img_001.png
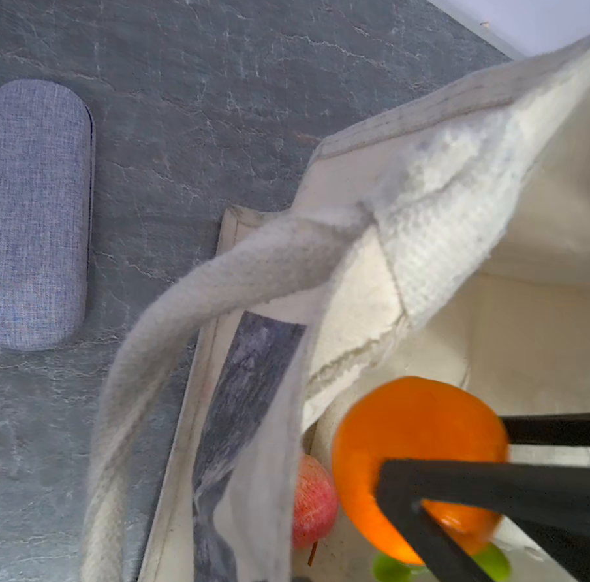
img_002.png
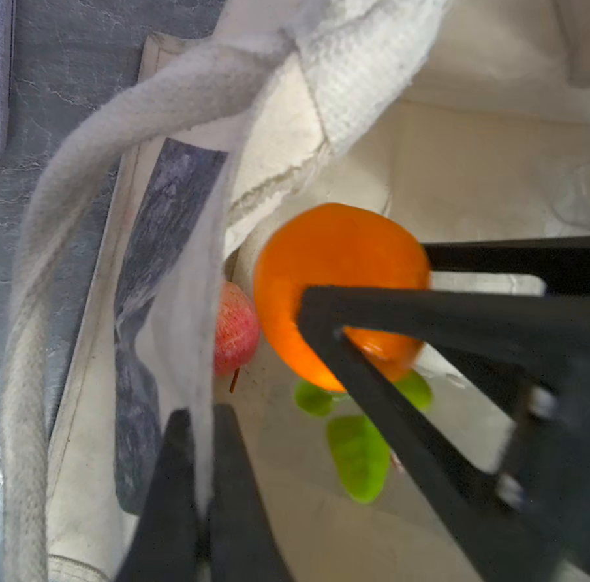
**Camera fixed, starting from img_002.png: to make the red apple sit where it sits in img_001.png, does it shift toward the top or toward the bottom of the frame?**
Toward the bottom

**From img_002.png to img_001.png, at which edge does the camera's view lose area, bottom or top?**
Bottom

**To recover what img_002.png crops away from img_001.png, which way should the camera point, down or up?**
Up

